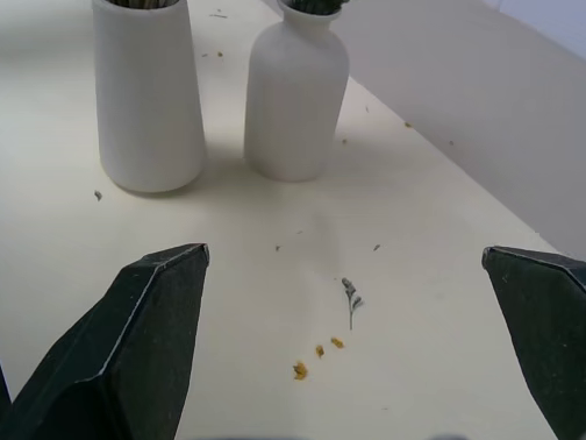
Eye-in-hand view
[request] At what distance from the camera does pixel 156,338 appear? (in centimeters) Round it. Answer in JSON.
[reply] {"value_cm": 7}
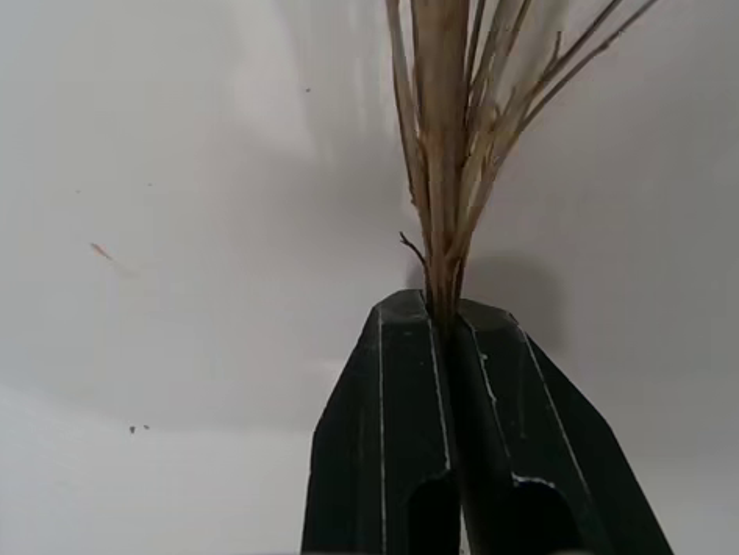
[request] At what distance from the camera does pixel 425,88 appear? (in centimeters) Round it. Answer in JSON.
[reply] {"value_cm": 8}
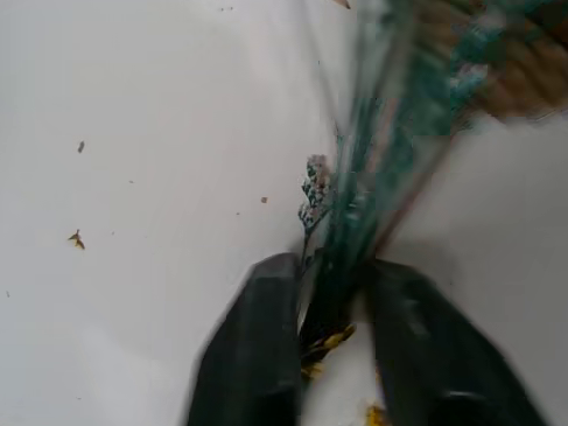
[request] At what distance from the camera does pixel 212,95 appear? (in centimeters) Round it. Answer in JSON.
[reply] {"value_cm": 12}
